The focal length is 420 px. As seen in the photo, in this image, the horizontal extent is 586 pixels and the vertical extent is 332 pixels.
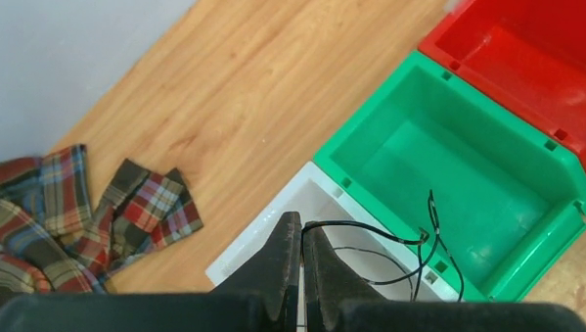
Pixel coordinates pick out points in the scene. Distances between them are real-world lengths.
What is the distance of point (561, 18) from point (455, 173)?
157mm

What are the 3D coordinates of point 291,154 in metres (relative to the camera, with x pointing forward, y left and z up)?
(0.423, 0.002, 0.012)

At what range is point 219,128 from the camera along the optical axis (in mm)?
456

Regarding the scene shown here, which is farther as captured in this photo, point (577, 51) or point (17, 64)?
point (17, 64)

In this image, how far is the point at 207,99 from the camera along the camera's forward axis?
0.472 m

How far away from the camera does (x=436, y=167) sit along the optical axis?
1.231 ft

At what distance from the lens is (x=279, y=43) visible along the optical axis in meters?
0.467

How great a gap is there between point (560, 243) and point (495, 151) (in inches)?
3.41

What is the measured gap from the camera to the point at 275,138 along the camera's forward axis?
1.422 feet

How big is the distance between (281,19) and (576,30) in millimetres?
287

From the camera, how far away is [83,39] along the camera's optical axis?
17.93 inches

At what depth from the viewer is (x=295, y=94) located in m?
0.442

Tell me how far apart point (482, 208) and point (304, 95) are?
203 millimetres

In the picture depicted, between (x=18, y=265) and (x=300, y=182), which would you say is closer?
(x=300, y=182)

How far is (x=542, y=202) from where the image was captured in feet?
1.119

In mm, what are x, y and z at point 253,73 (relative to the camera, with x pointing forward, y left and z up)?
(465, 42, 100)

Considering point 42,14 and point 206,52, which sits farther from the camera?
point 206,52

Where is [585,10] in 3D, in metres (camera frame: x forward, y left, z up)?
(0.326, -0.231, 0.123)

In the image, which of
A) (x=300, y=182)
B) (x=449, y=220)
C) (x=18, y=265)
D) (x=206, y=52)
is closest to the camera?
(x=300, y=182)

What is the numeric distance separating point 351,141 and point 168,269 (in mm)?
228

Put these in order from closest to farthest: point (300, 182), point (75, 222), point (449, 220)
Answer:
point (300, 182), point (449, 220), point (75, 222)

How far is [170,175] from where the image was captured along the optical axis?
0.444 metres

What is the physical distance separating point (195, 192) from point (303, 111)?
14.0 cm
